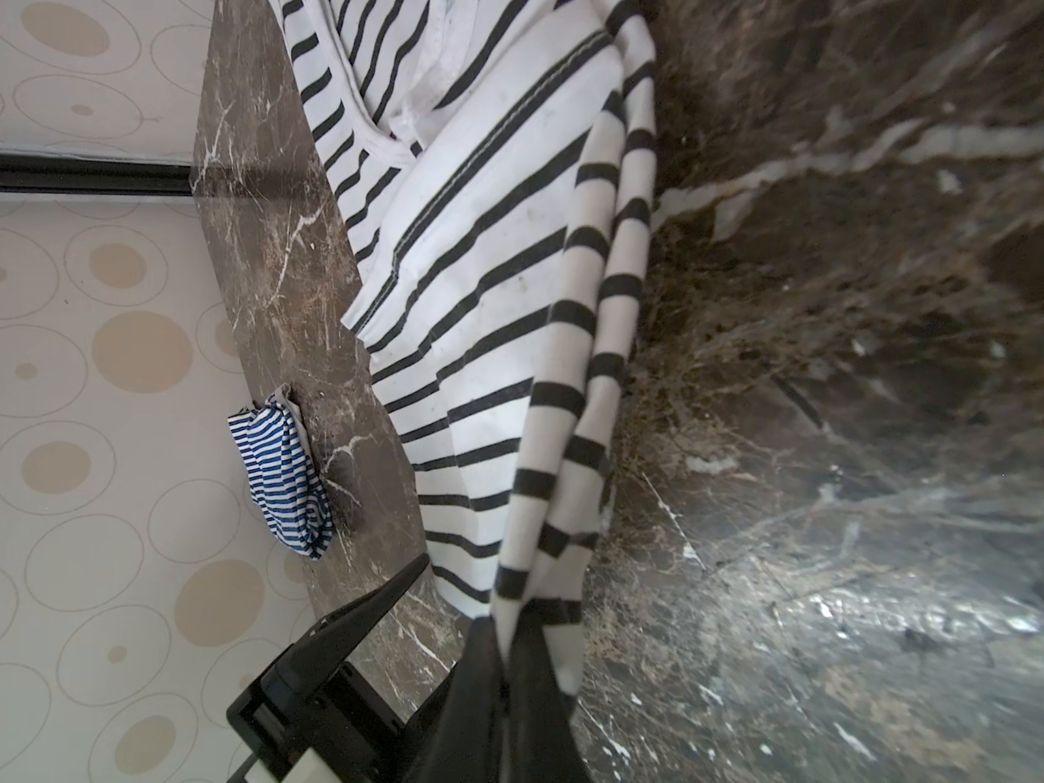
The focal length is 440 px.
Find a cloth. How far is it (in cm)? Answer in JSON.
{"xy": [270, 436], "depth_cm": 46.5}
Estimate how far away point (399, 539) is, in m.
0.334
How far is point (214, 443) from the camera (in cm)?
62.6
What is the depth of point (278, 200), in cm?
36.3
